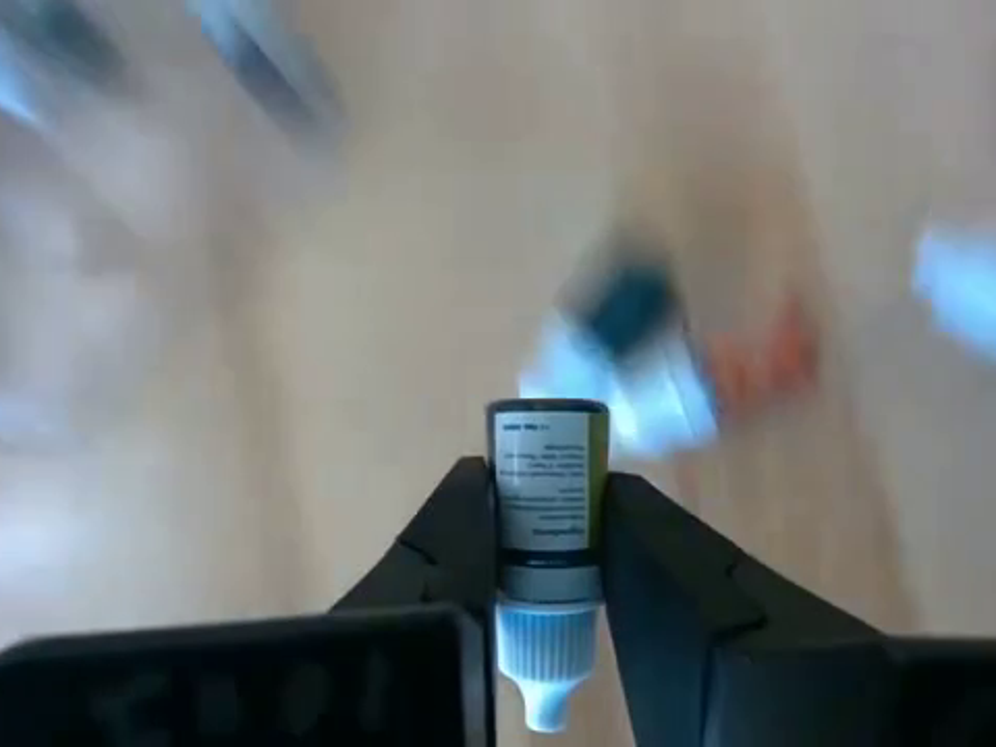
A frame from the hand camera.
Q1. Give the distance from the end effector fingertips to the bottle at column 548, row 499. Report lengths in inches.
A1. Approx. 0.9 inches.

